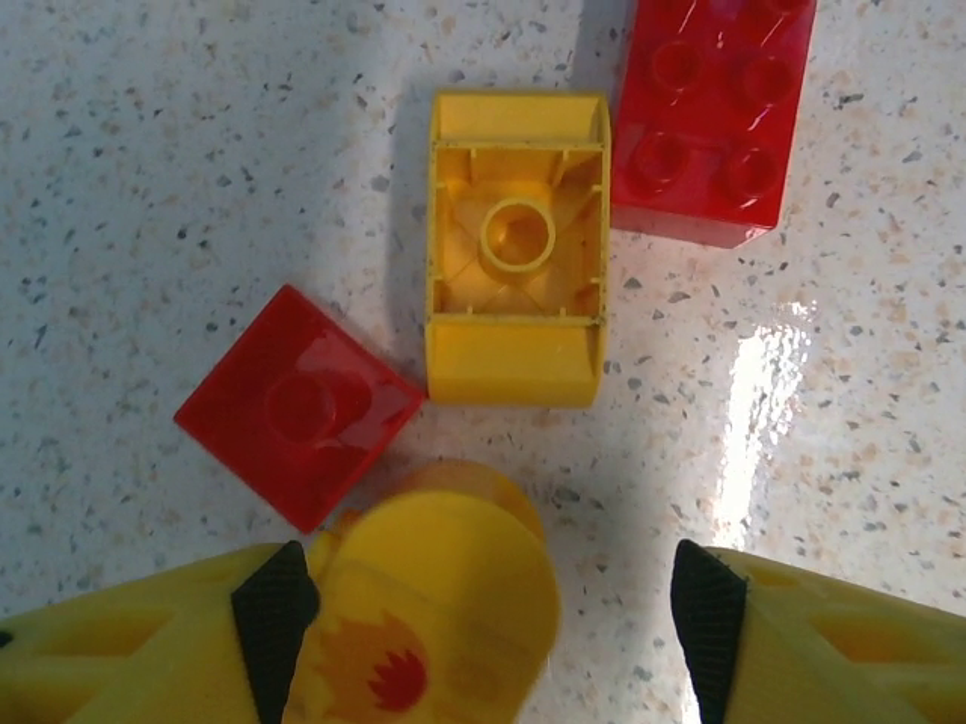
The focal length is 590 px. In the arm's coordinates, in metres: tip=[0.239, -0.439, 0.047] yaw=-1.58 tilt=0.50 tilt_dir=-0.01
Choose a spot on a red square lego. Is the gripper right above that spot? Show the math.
Red square lego: at (299, 408)
Spot straight below the gripper: (490, 575)
Error right in the image ≈ -0.034 m
Error up in the image ≈ 0.027 m
Image right, in the arm's axes = (cos(yaw), sin(yaw)) = (cos(-1.58), sin(-1.58)) = (-0.009, -1.000)
Image up, in the arm's axes = (-sin(yaw), cos(yaw)) = (1.000, -0.009)
Move = error right × image right + error up × image up = -0.034 × (-0.009, -1.000) + 0.027 × (1.000, -0.009) = (0.027, 0.034) m
Target = tip + move = (0.239, -0.439) + (0.027, 0.034) = (0.266, -0.405) m
Length of the move = √(0.027² + 0.034²) = 0.043 m
Lined up (within 0.02 m)? 0.043 ≥ 0.02, so no
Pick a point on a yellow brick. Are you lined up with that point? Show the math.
Yellow brick: at (518, 249)
Spot straight below the gripper: (490, 575)
Error right in the image ≈ 0.004 m
Error up in the image ≈ 0.055 m
Image right, in the arm's axes = (cos(yaw), sin(yaw)) = (cos(-1.58), sin(-1.58)) = (-0.009, -1.000)
Image up, in the arm's axes = (-sin(yaw), cos(yaw)) = (1.000, -0.009)
Move = error right × image right + error up × image up = 0.004 × (-0.009, -1.000) + 0.055 × (1.000, -0.009) = (0.055, -0.004) m
Target = tip + move = (0.239, -0.439) + (0.055, -0.004) = (0.294, -0.443) m
Length of the move = √(0.055² + (-0.004)²) = 0.055 m
Lined up (within 0.02 m)? 0.055 ≥ 0.02, so no
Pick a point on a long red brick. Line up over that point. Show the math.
Long red brick: at (713, 113)
Spot straight below the gripper: (490, 575)
Error right in the image ≈ 0.039 m
Error up in the image ≈ 0.078 m
Image right, in the arm's axes = (cos(yaw), sin(yaw)) = (cos(-1.58), sin(-1.58)) = (-0.009, -1.000)
Image up, in the arm's axes = (-sin(yaw), cos(yaw)) = (1.000, -0.009)
Move = error right × image right + error up × image up = 0.039 × (-0.009, -1.000) + 0.078 × (1.000, -0.009) = (0.078, -0.040) m
Target = tip + move = (0.239, -0.439) + (0.078, -0.040) = (0.317, -0.479) m
Length of the move = √(0.078² + (-0.040)²) = 0.088 m
Lined up before moving (within 0.02 m)? 0.088 ≥ 0.02, so no
